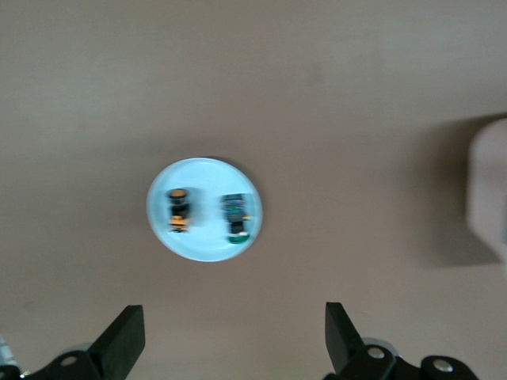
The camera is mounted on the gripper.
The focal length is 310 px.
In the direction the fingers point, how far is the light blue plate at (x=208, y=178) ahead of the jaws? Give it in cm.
34.7
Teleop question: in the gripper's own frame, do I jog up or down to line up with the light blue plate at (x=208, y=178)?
up
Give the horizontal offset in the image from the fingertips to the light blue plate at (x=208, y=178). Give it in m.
left by 0.068
